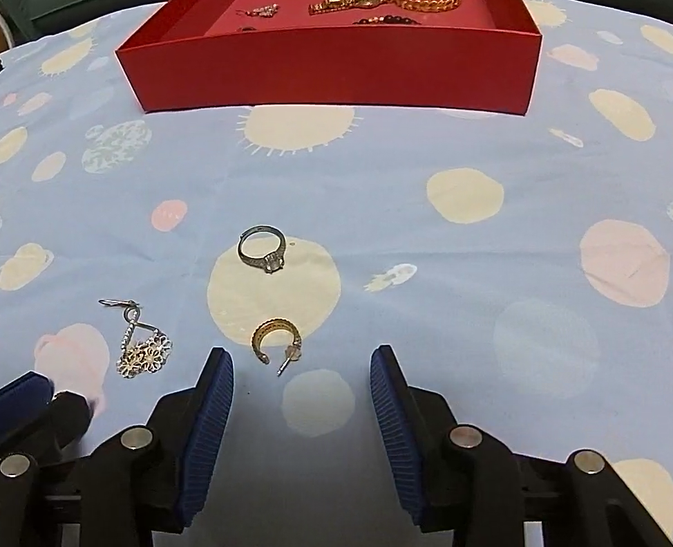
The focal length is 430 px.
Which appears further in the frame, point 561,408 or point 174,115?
point 174,115

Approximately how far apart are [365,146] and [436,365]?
114mm

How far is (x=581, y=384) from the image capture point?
128mm

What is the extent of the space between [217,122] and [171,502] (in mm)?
211

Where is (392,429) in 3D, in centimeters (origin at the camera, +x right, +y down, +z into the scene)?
(1.5, 4.0, 10.4)

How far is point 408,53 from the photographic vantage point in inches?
7.40

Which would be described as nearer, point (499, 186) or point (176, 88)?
point (499, 186)

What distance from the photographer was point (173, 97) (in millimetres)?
232

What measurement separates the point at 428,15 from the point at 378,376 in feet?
0.932

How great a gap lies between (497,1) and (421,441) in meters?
0.301

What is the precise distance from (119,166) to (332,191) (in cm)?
13.1

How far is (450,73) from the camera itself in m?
0.193

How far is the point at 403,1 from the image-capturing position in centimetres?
28.5

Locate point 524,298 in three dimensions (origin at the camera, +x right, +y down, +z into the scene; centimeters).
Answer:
(7.1, 1.0, 14.9)

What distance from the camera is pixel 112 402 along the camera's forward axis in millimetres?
142

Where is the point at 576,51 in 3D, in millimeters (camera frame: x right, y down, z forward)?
(177, -154, 240)

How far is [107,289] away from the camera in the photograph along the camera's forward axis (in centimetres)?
17.1

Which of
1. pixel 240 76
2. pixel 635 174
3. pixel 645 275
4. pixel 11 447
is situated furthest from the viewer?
pixel 240 76

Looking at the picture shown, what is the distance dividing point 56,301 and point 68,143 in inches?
5.44

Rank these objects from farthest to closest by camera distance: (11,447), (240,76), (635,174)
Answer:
1. (240,76)
2. (635,174)
3. (11,447)

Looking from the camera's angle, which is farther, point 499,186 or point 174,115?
point 174,115

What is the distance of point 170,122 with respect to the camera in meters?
0.236

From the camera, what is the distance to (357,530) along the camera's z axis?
113mm
